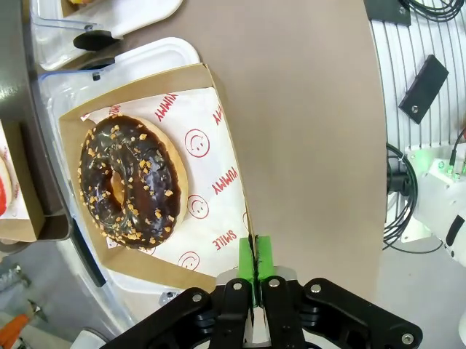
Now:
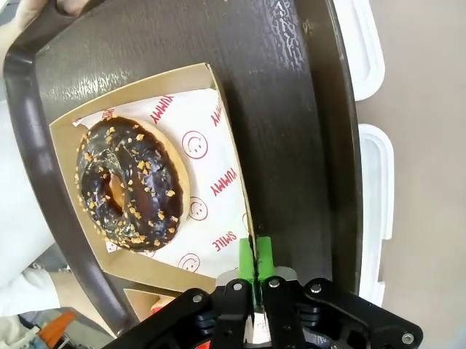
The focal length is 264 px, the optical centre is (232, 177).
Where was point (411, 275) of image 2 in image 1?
[270, 207]
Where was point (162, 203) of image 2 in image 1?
moved
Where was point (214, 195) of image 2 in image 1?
moved
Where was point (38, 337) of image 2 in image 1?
out of view
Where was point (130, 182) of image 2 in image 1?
moved
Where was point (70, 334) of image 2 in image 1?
[29, 342]
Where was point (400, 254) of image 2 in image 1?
[246, 178]
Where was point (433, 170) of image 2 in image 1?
[259, 76]
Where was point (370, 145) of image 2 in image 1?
[178, 56]
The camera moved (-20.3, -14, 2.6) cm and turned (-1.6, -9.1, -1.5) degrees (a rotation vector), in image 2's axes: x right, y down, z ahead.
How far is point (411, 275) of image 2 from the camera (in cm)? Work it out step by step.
In image 1: (270, 207)
Lens distortion: too large to triangulate
Depth ≈ 38.5 cm
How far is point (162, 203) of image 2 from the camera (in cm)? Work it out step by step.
In image 1: it moved, so can't triangulate
Depth ≈ 14.7 cm
